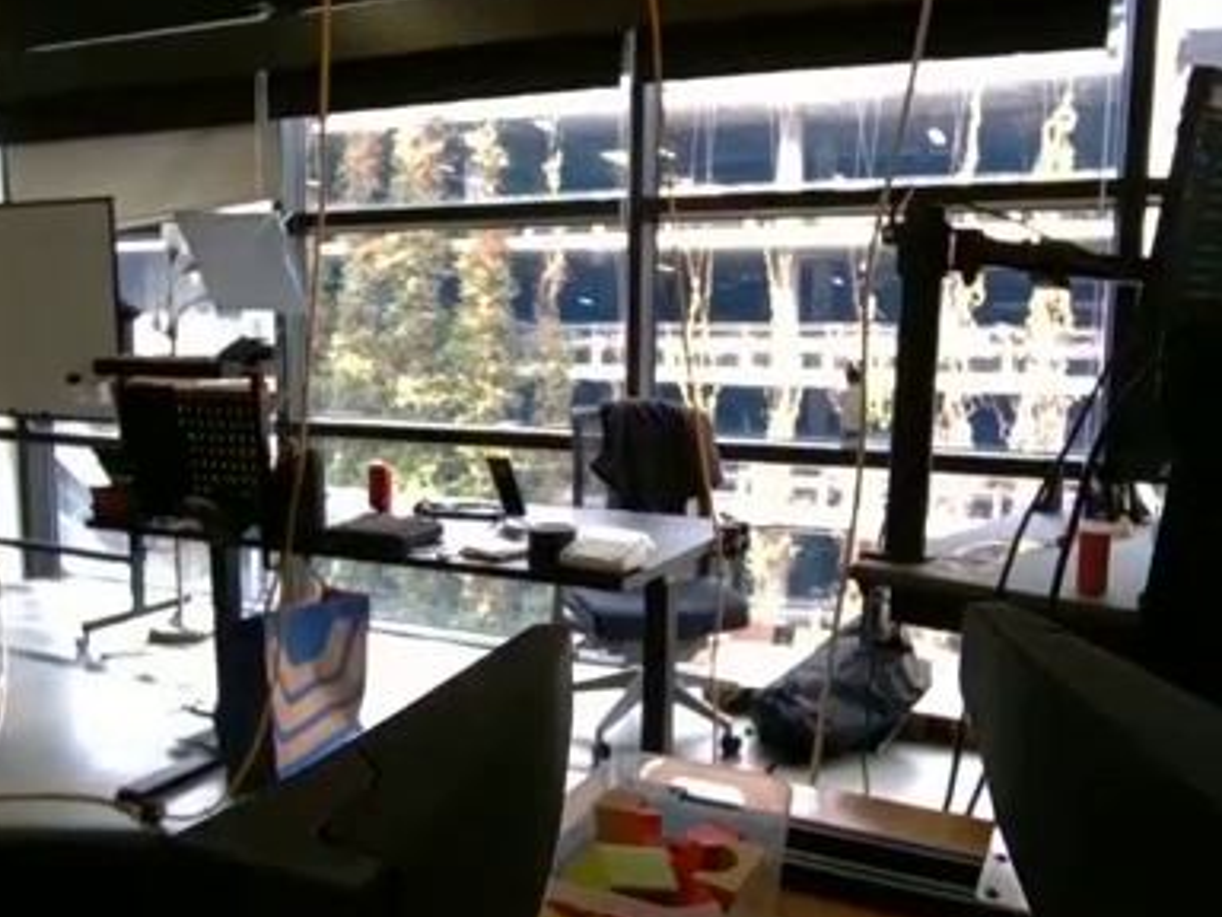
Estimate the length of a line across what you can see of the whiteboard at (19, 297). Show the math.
Actual size ≈ 71.9 cm
Edge pixels: (14, 206), (26, 413)
Apparent size = √((26 − 14)² + (413 − 206)²) = 207 px
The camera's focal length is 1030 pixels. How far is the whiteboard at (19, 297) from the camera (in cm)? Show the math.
Depth = focal length × actual size ÷ apparent size = 1030 × 71.9 ÷ 207 = 357.8 cm
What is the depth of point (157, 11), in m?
4.03
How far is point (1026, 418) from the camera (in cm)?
318.5
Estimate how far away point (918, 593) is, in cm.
114.3
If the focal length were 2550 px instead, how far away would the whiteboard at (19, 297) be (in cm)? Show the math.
Depth = focal length × actual size ÷ apparent size = 2550 × 71.9 ÷ 207 = 885.7 cm
